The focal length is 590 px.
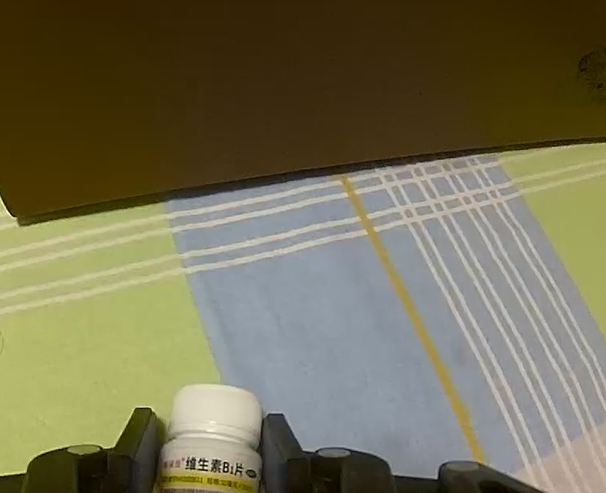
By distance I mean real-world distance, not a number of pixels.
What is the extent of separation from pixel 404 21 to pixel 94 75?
0.091 meters

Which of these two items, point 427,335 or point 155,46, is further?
point 427,335

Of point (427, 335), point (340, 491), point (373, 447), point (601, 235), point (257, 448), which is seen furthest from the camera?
point (601, 235)

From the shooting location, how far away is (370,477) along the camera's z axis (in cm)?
9.2

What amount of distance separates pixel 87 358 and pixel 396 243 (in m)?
0.117

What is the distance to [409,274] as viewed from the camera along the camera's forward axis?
0.212 metres

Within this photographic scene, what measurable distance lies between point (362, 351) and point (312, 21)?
0.104m

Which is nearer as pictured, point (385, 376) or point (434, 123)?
point (385, 376)

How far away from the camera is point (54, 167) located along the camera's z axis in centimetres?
17.5

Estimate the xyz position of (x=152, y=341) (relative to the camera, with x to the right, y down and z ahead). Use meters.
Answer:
(-0.047, 0.030, 0.180)

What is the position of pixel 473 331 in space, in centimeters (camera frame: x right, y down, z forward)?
(6.1, 2.9, 20.4)

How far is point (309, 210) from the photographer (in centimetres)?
21.9

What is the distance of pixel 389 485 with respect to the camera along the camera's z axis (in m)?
0.089

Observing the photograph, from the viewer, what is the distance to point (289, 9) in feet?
0.498

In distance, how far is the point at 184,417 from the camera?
139mm

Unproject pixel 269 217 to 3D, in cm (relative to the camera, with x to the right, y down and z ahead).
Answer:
(-1.2, -1.1, 21.4)

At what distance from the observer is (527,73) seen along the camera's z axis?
0.684ft

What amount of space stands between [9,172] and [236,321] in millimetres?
88

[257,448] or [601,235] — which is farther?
[601,235]

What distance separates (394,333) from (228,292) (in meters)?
0.058

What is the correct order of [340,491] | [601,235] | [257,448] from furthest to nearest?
1. [601,235]
2. [257,448]
3. [340,491]

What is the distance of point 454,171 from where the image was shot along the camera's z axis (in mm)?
243
